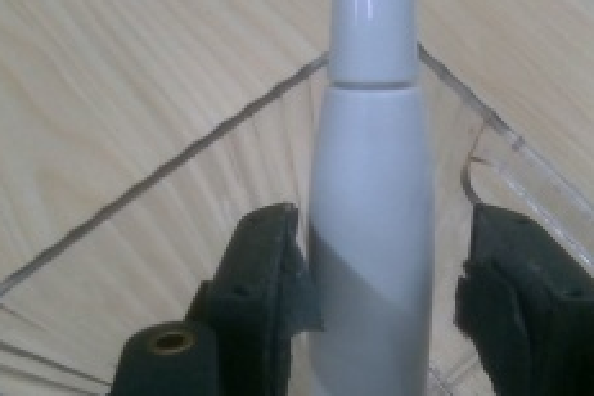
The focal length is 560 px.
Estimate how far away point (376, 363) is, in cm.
8.8
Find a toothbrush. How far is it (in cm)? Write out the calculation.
Pixel: (371, 201)
Edges: (309, 210), (433, 210)
Apparent size = 433 - 309 = 124 px
Physical size ≈ 1.9 cm
Depth = focal length × physical size / apparent size = 560 × 1.9 / 124 = 8.6 cm
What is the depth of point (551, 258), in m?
0.08
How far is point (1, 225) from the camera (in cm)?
21.3
